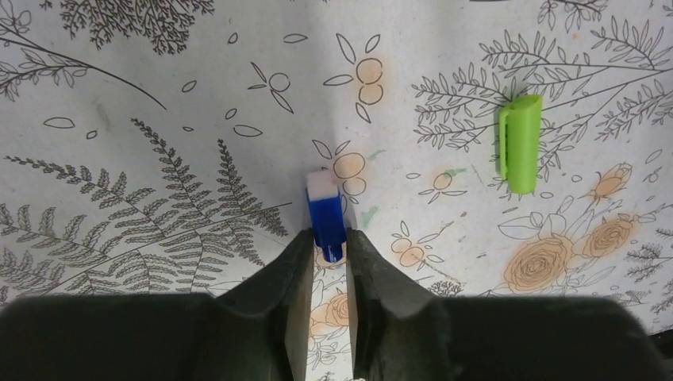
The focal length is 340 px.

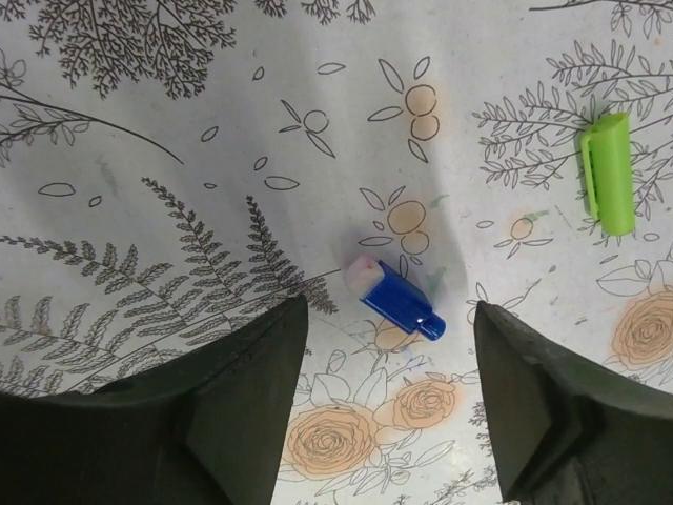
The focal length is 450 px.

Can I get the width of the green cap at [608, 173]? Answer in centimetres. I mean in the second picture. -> 1.5
